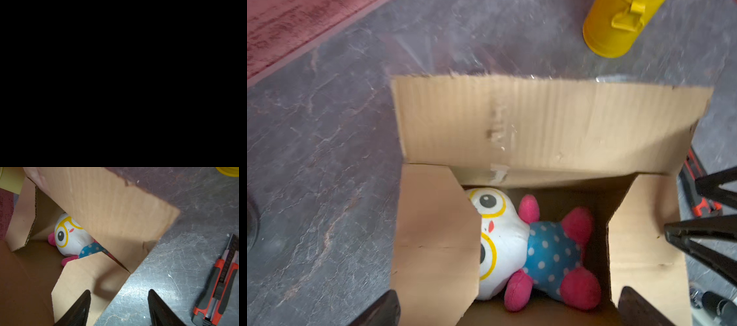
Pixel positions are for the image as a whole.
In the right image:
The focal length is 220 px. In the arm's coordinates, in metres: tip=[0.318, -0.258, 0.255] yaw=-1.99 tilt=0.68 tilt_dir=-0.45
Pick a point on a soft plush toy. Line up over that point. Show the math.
Soft plush toy: pixel (524, 248)
Spot straight below the gripper: (503, 257)
Gap right in the image ≈ 0.023 m
Gap up in the image ≈ 0.008 m
Image right, in the arm's axes = (cos(yaw), sin(yaw)) = (cos(-1.99), sin(-1.99)) = (-0.407, -0.913)
Image up, in the arm's axes = (-sin(yaw), cos(yaw)) = (0.913, -0.407)
Move = gap right × image right + gap up × image up = 0.023 × (-0.407, -0.913) + 0.008 × (0.913, -0.407) = (-0.002, -0.024) m
Target = tip + move = (0.318, -0.258) + (-0.002, -0.024) = (0.316, -0.282) m
Distance to move = √((-0.002)² + (-0.024)²) = 0.024 m
Lined up before the move (within 0.02 m)? 0.024 ≥ 0.02, so no
